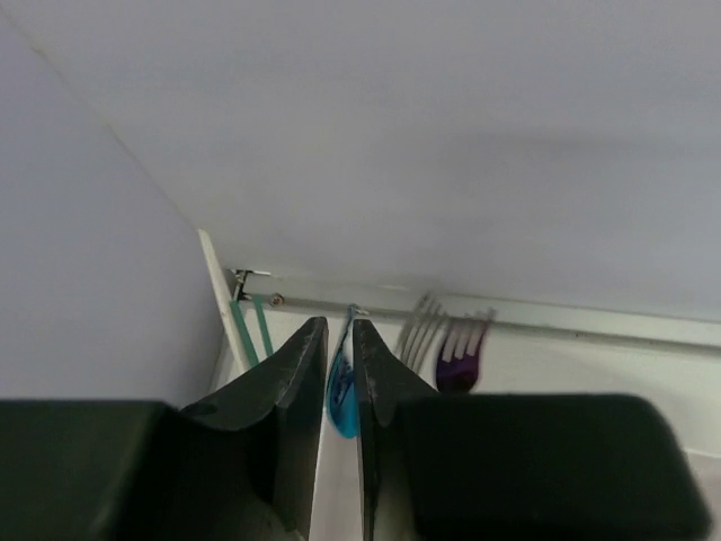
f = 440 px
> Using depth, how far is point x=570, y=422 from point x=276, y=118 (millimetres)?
~221 millimetres
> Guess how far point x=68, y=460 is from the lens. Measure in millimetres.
The camera is 32 millimetres from point x=68, y=460.
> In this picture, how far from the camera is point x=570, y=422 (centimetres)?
3.3 centimetres from the camera.
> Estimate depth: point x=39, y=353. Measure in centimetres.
The camera is 23.4 centimetres from point x=39, y=353.
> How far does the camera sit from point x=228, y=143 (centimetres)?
The depth is 25.1 centimetres.
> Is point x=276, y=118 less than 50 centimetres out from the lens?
yes
